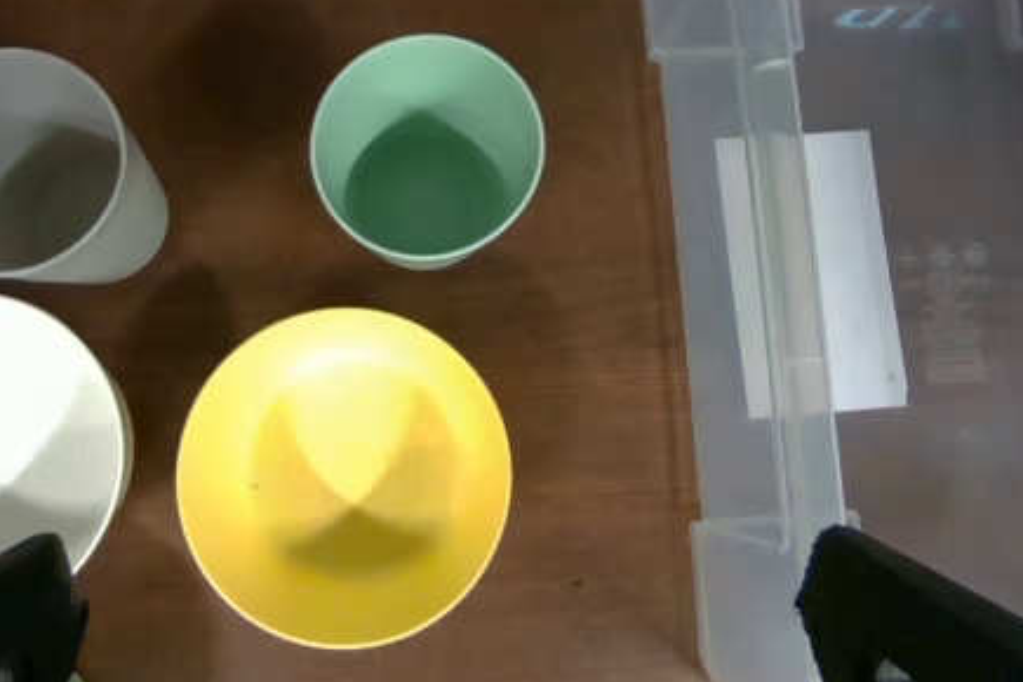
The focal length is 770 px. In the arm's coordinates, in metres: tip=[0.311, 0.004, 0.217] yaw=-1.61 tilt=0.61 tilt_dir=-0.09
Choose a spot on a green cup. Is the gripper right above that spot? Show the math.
Green cup: pixel (429, 137)
Spot straight below the gripper: (426, 465)
Offset right in the image ≈ -0.001 m
Offset up in the image ≈ 0.138 m
Image right, in the arm's axes = (cos(yaw), sin(yaw)) = (cos(-1.61), sin(-1.61)) = (-0.039, -0.999)
Image up, in the arm's axes = (-sin(yaw), cos(yaw)) = (0.999, -0.039)
Move = offset right · image right + offset up · image up = -0.001 · (-0.039, -0.999) + 0.138 · (0.999, -0.039) = (0.138, -0.004) m
New position = tip + move = (0.311, 0.004) + (0.138, -0.004) = (0.449, 0.000) m
Length of the move = √(0.138² + (-0.004)²) = 0.138 m
Lined up (within 0.02 m)? 0.138 ≥ 0.02, so no
